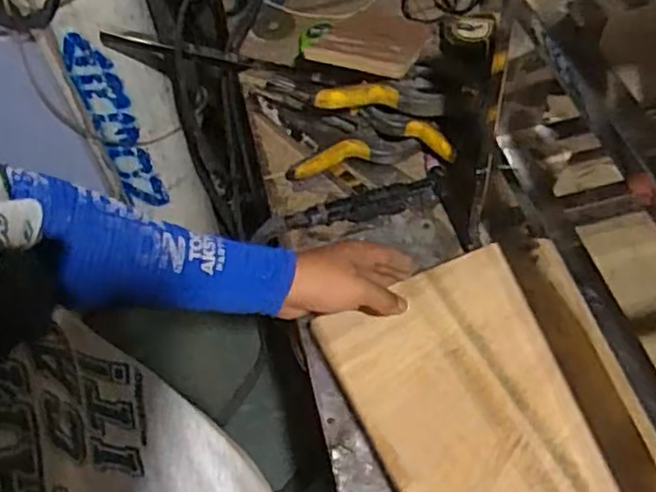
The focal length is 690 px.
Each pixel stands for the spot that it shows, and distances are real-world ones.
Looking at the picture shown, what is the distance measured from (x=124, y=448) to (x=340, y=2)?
941 mm

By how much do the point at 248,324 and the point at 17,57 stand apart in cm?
73.6

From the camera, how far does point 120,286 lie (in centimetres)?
53.9

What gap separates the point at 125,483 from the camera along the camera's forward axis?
313 mm

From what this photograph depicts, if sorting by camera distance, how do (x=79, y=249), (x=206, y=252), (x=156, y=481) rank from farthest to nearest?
(x=206, y=252) → (x=79, y=249) → (x=156, y=481)

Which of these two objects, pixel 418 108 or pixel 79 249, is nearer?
pixel 79 249

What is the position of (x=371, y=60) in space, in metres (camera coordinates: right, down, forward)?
(0.055, -0.232, 0.856)

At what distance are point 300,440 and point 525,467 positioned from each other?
92.9 cm

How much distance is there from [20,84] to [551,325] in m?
0.959

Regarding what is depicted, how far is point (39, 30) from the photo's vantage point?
1.073 metres

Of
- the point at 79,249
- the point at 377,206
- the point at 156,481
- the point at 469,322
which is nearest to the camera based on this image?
the point at 156,481

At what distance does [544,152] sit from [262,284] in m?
0.301

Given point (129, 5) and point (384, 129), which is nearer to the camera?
point (384, 129)

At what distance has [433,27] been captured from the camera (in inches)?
40.42

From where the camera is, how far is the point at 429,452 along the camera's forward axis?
62.5 centimetres

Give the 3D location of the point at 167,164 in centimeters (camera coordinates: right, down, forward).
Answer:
(-32.6, -16.6, 139.3)

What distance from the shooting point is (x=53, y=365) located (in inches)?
11.63

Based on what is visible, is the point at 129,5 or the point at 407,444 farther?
the point at 129,5

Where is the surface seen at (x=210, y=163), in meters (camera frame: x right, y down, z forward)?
(-0.239, -0.167, 1.393)

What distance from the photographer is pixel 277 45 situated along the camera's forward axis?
104.2 cm

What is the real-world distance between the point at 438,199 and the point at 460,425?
12.91 inches

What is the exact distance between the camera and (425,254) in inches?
33.13

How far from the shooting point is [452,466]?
24.34 inches
